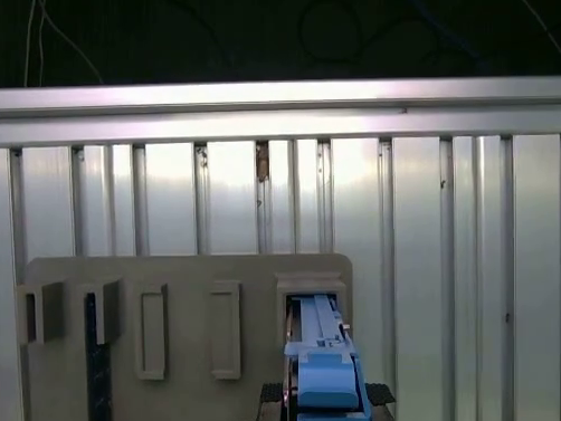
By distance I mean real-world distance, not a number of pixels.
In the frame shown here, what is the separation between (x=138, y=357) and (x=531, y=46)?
1200 millimetres

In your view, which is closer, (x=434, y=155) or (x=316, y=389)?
(x=316, y=389)

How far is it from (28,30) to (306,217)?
1.16 meters

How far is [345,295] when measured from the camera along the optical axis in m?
0.28

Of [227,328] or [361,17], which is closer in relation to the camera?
[227,328]

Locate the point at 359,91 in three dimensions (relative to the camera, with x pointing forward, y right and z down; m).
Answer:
(0.288, 0.051, -0.077)

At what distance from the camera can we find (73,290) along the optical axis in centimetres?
28.2

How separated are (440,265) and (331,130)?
0.11m

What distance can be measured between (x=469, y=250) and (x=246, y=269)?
147 millimetres

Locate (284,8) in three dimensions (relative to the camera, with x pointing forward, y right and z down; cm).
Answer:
(111.5, 1.0, -49.7)

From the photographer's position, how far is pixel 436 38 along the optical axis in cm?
110.4

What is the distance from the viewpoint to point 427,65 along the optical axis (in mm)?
1103

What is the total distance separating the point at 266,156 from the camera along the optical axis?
293 millimetres

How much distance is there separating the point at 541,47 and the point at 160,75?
95.1cm

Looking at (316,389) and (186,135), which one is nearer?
(316,389)

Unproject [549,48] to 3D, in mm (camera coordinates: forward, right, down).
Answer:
(1097, 670, -404)

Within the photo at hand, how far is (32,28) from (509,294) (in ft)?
4.12

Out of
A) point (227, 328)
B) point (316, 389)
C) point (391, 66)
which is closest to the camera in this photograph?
point (316, 389)

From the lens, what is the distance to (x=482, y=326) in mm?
286

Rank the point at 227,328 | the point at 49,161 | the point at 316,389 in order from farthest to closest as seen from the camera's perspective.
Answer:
the point at 49,161
the point at 227,328
the point at 316,389

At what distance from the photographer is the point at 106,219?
0.958 feet

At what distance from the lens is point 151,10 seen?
112.8 cm

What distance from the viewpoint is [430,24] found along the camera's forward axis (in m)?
1.10
